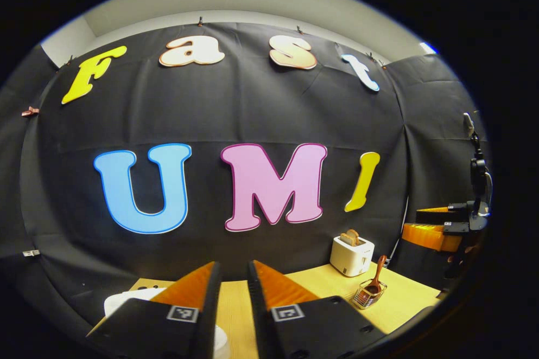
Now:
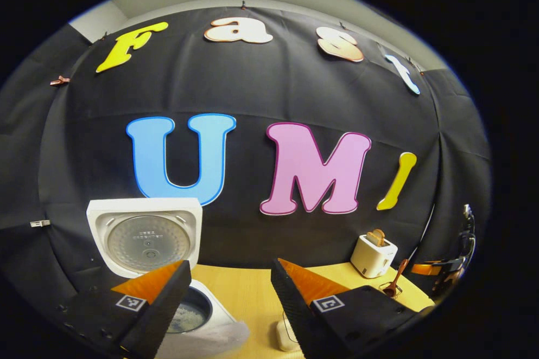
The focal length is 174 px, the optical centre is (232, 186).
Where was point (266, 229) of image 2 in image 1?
[236, 244]
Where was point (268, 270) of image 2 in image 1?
[245, 281]
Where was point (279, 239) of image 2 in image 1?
[251, 252]
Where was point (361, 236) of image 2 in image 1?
[335, 238]
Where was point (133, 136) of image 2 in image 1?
[101, 171]
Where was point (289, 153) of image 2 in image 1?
[244, 173]
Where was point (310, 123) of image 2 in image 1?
[262, 142]
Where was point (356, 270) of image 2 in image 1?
[337, 270]
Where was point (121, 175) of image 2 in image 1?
[95, 207]
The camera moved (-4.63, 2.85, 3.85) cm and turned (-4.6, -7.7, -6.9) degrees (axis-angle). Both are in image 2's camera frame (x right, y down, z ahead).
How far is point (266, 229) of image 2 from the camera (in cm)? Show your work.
In image 1: (236, 244)
Lens distortion: too large to triangulate
Depth ≈ 56.0 cm
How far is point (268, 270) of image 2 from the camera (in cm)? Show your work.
In image 1: (245, 281)
Lens distortion: too large to triangulate
Depth ≈ 64.5 cm
